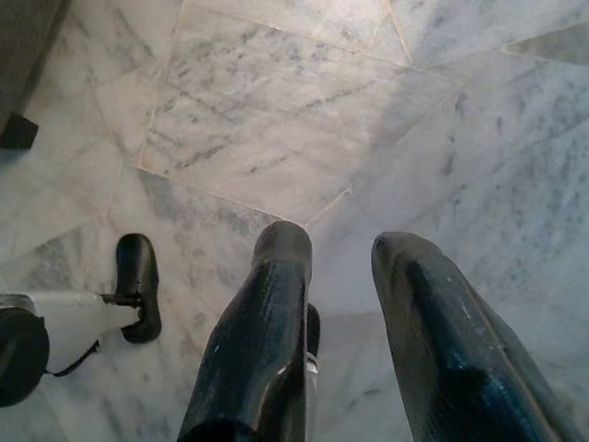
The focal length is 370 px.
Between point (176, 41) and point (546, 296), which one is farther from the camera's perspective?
point (176, 41)

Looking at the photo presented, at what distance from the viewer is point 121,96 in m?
0.677

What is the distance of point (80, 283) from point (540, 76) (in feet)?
2.923

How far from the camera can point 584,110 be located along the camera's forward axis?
618 millimetres

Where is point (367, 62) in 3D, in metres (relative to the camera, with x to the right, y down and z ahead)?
(0.127, -0.272, 0.641)

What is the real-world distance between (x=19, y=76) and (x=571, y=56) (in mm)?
899

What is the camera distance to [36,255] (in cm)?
68.9

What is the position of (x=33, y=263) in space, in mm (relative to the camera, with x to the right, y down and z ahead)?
(-489, 84, 690)

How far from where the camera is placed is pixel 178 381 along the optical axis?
0.664 meters

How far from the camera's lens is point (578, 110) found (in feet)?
2.029

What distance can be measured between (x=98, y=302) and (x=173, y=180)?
0.262 meters

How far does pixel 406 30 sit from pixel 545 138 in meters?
0.299

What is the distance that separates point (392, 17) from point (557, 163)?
1.231ft

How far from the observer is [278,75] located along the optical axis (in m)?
0.653

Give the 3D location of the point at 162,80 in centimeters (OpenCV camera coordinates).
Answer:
(-24.0, -25.2, 67.0)

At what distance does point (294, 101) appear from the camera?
2.137 feet

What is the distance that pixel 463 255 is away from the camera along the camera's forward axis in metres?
0.632

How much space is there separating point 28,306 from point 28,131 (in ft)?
1.472

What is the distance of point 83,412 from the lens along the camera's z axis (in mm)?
678
